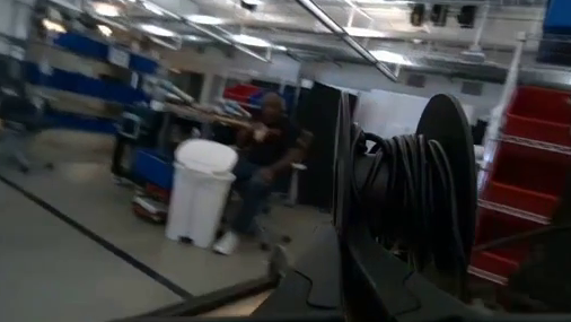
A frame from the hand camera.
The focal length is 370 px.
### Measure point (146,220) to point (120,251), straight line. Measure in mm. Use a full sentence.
Point (120,251) lies at a distance from point (146,220) of about 741 mm.

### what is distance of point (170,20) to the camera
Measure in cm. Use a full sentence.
Measured from the camera, point (170,20) is 532.6 cm away.

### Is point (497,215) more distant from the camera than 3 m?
No.

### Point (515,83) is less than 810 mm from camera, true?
No.

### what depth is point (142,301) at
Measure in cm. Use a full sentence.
Point (142,301) is at a depth of 189.8 cm.

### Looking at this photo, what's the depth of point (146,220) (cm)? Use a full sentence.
The depth of point (146,220) is 316.6 cm.

